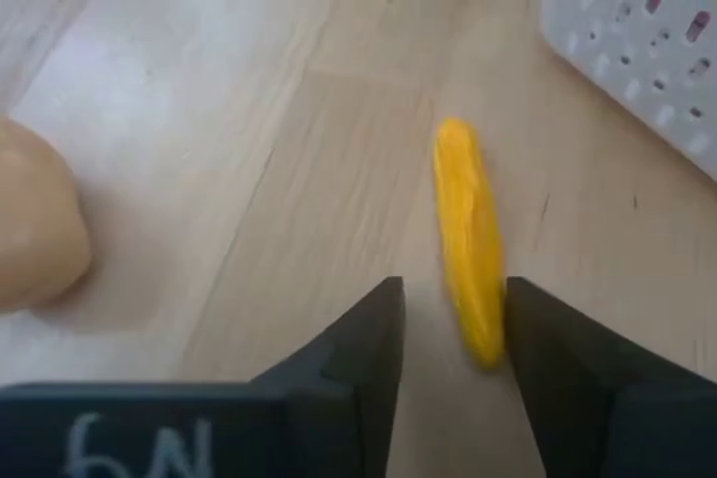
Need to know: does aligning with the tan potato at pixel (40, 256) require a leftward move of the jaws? Yes.
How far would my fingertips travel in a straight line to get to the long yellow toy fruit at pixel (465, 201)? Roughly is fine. Roughly 3cm.
